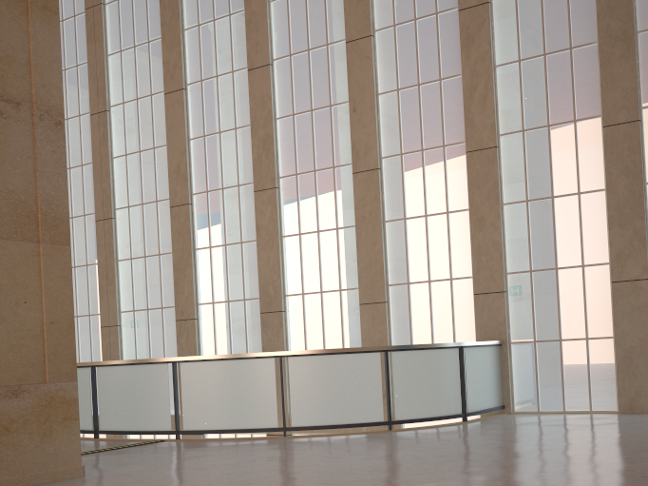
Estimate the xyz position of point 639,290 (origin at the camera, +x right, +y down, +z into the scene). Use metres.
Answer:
(6.98, 1.05, 18.51)

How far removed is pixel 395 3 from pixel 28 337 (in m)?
14.4

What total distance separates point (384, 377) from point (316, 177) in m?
5.87

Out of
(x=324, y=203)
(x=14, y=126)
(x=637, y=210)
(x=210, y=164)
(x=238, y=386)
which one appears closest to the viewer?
(x=14, y=126)

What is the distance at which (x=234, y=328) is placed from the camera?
81.3 feet

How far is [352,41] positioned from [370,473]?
575 inches

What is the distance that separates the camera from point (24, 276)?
40.1ft

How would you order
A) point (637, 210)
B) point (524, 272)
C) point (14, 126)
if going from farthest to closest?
point (524, 272), point (637, 210), point (14, 126)

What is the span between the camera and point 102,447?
16.9 metres

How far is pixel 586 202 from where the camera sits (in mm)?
19505

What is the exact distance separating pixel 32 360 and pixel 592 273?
12635 millimetres

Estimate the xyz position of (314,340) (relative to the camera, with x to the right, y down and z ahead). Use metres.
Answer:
(-0.28, 2.71, 23.23)

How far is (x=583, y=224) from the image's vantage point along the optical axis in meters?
19.5

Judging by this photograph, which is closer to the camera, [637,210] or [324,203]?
[637,210]

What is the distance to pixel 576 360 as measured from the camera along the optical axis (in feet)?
63.2

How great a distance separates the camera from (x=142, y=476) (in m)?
12.1

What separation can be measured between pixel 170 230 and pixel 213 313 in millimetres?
3116

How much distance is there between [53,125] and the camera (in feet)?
42.8

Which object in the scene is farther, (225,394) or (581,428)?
(225,394)

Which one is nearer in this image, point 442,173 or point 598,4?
point 598,4

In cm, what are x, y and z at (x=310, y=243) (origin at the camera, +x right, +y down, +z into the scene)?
(-38, 1, 2356)

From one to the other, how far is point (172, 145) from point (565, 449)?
1725 cm

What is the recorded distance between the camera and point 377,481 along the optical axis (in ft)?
34.3
